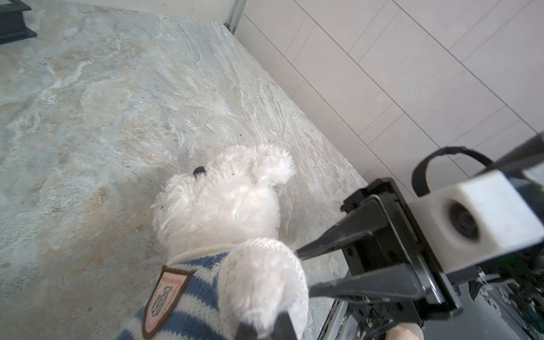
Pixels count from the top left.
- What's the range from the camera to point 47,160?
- about 253 millimeters
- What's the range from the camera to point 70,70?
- about 341 millimeters
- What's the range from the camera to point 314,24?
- about 646 millimeters
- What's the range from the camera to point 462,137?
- about 543 millimeters
